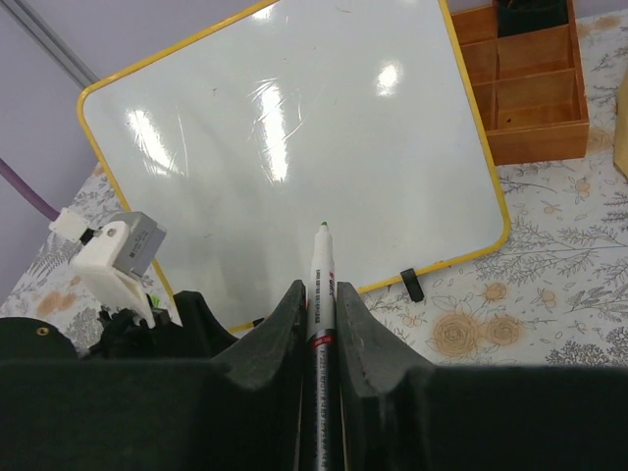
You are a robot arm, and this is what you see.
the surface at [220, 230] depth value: 16in.
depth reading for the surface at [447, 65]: 14in.
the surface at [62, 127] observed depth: 34in.
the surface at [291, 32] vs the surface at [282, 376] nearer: The surface at [282, 376].
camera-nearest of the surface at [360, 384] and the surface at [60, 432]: The surface at [60, 432].
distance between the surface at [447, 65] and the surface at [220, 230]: 10in.
